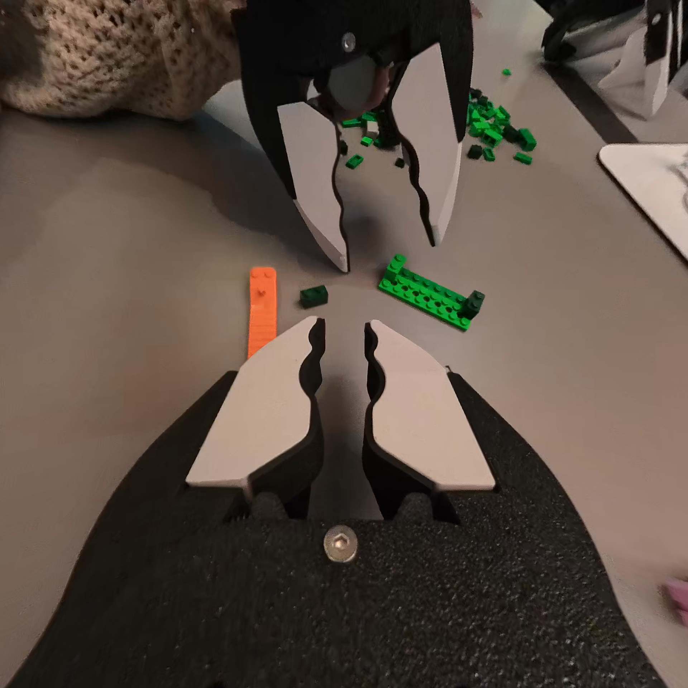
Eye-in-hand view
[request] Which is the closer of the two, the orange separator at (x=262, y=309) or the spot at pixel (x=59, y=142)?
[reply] The orange separator at (x=262, y=309).
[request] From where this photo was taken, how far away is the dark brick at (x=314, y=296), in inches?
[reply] 7.0 in.
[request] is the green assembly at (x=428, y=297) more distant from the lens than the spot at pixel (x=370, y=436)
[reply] Yes.
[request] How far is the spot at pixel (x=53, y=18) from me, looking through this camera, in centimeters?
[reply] 18.3 cm.
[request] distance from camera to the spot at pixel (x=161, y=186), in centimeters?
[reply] 21.6 cm.
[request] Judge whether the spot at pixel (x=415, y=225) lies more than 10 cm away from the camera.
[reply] Yes.
